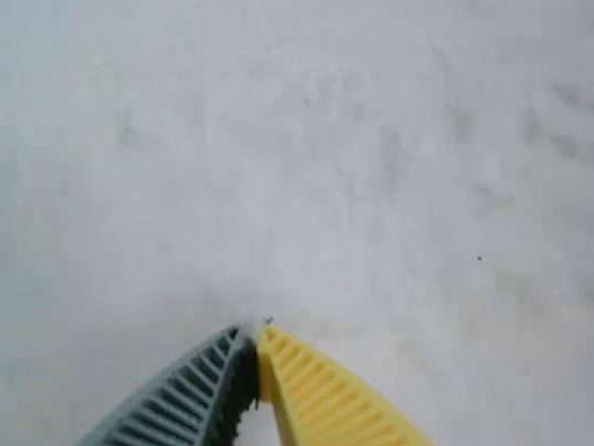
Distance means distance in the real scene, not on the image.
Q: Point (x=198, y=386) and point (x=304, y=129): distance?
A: Between point (x=198, y=386) and point (x=304, y=129), the distance is 9.4 cm.
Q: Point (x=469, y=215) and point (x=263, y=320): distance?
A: Between point (x=469, y=215) and point (x=263, y=320), the distance is 7.0 cm.
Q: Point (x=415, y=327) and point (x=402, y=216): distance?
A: Between point (x=415, y=327) and point (x=402, y=216), the distance is 3.4 cm.
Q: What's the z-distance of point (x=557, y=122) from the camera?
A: The z-distance from the camera to point (x=557, y=122) is 16.0 cm.
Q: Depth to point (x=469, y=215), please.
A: The photo places point (x=469, y=215) at a depth of 15.4 cm.
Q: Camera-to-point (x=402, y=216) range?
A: Along the camera's viewing axis, point (x=402, y=216) is 15.7 cm out.
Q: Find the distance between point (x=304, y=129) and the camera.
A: From the viewpoint of this photo, point (x=304, y=129) is 16.8 cm away.
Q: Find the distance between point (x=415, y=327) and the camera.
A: From the viewpoint of this photo, point (x=415, y=327) is 14.7 cm away.
